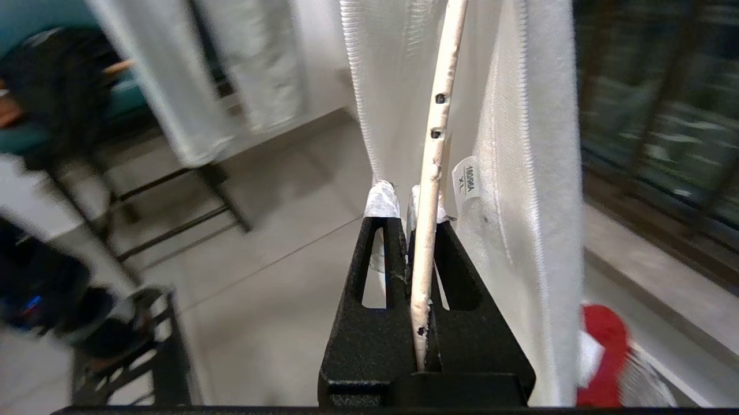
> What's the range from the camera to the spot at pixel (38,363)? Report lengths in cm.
118.8 centimeters
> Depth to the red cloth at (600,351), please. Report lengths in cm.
49.0 centimeters
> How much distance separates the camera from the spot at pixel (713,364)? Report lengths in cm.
61.0 centimeters
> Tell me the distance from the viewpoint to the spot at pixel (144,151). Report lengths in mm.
1503 millimeters
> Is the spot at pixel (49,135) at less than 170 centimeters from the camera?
Yes
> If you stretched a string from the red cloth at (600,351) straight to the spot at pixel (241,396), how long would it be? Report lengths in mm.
859 millimeters
